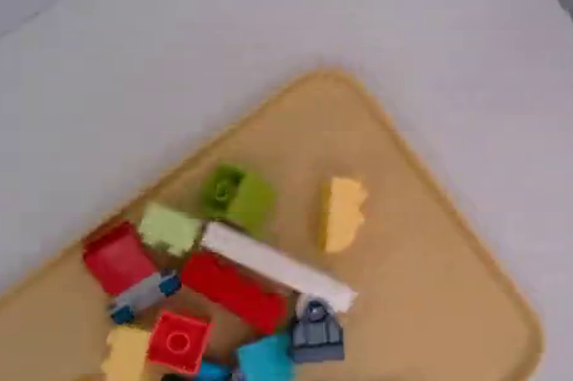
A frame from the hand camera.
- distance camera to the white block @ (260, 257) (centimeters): 29
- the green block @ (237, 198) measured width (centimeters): 4
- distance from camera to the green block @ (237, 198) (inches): 12
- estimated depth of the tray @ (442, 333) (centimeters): 35
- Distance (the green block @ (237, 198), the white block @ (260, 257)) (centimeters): 4
